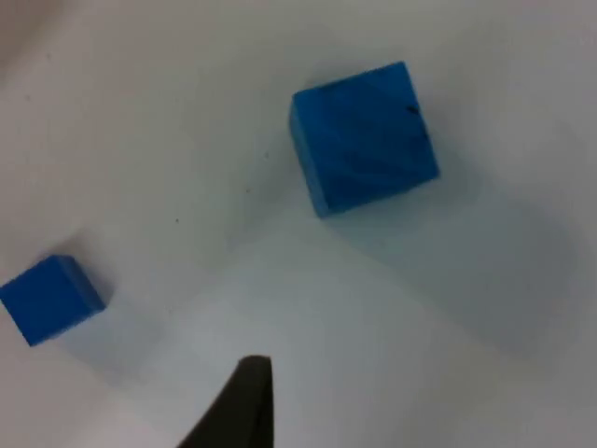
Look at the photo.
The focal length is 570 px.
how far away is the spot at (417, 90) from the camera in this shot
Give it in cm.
Approx. 28.5 centimeters
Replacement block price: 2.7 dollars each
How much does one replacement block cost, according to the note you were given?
A replacement block costs 2.7 dollars.
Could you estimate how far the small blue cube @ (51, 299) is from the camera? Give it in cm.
Approx. 24.1 centimeters
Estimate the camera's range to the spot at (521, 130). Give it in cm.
Approx. 28.9 centimeters
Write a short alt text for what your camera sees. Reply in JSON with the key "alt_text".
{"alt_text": "Two blue blocks lying apart on a pale surface, with a dark shape at the bottom edge"}
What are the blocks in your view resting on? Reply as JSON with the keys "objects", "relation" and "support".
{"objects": "blocks", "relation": "on", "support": "pale, smooth surface"}
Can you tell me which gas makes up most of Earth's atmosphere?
Nitrogen makes up most of Earth's atmosphere.
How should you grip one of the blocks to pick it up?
Gently, by two opposite flat sides
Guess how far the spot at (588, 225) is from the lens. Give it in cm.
Approx. 28.9 centimeters
